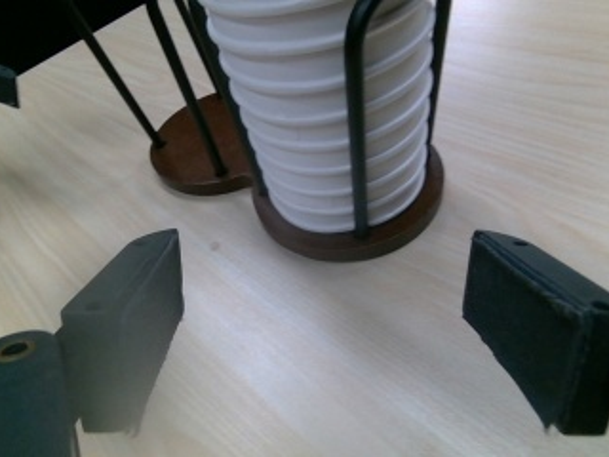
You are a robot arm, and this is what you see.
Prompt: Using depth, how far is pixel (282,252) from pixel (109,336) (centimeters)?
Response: About 16.1 centimeters.

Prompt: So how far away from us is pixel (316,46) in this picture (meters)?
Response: The depth is 0.136 meters.

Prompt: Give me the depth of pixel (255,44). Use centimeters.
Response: Roughly 14.1 centimeters.

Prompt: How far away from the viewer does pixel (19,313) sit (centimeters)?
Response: It's about 22.9 centimeters away.

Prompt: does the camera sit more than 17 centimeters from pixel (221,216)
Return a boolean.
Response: True

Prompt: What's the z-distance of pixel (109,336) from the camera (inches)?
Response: Roughly 2.5 inches from the viewpoint.

